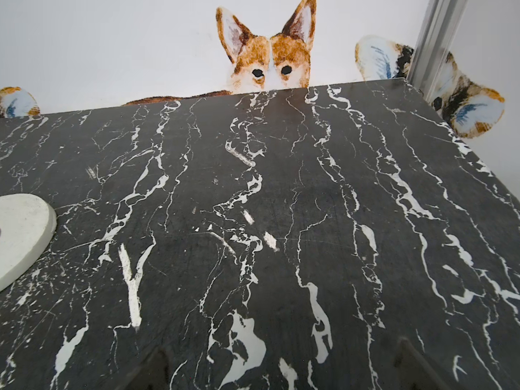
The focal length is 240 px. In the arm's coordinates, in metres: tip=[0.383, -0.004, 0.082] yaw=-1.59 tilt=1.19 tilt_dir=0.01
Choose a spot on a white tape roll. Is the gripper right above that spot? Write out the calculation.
White tape roll: at (15, 216)
Going straight down, the gripper lands at: (290, 389)
Offset right in the picture ≈ -0.270 m
Offset up in the picture ≈ 0.131 m
Picture right, in the arm's axes = (cos(yaw), sin(yaw)) = (cos(-1.59), sin(-1.59)) = (-0.019, -1.000)
Picture up, in the arm's axes = (-sin(yaw), cos(yaw)) = (1.000, -0.019)
Move = offset right × picture right + offset up × picture up = -0.270 × (-0.019, -1.000) + 0.131 × (1.000, -0.019) = (0.136, 0.268) m
New position = tip + move = (0.383, -0.004) + (0.136, 0.268) = (0.519, 0.264) m
Distance to move = √(0.136² + 0.268²) = 0.301 m
Lined up (within 0.02 m)? 0.301 ≥ 0.02, so no
